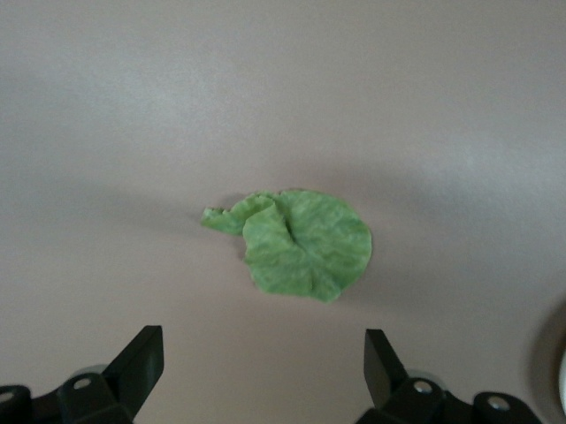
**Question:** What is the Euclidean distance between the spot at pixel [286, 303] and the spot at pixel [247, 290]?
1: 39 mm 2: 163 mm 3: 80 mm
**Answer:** 1

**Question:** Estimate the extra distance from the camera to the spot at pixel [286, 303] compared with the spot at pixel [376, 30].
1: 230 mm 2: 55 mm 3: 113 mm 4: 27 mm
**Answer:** 2

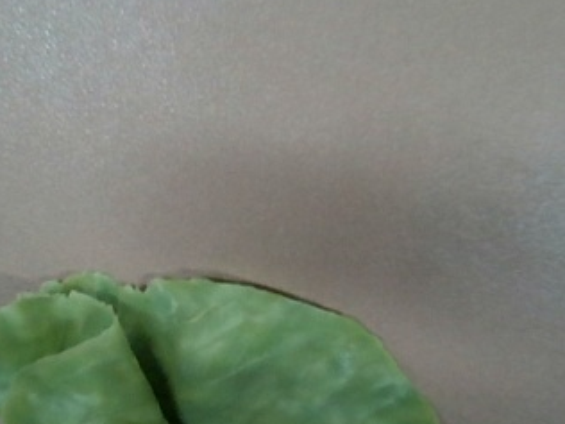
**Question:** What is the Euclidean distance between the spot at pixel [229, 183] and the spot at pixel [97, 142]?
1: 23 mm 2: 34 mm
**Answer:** 2

